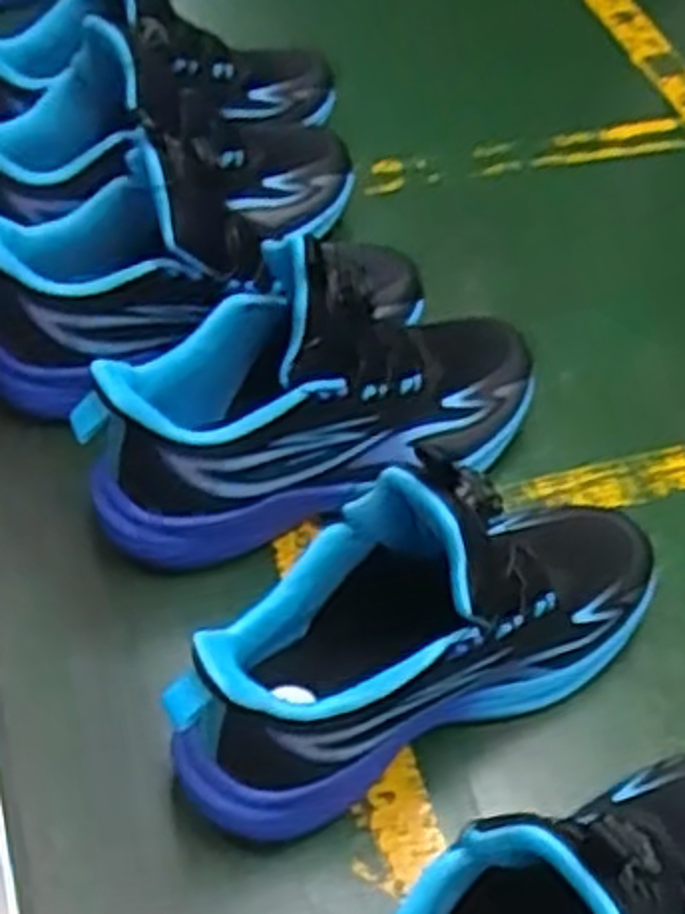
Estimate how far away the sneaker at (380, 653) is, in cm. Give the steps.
Opposite edges: (170, 766), (633, 519)
True size across the view ≈ 23.8 cm
Size in the image = √((633 − 170)² + (766 − 519)²) = 525 px
Focal length ≈ 1160 px
Depth = focal length × true size / size in the image = 1160 × 23.8 / 525 = 52.6 cm
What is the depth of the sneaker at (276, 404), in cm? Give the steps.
Opposite edges: (91, 504), (531, 348)
True size across the view ≈ 24.2 cm
Size in the image = √((531 − 91)² + (504 − 348)²) = 467 px
Depth = focal length × true size / size in the image = 1160 × 24.2 / 467 = 60.1 cm
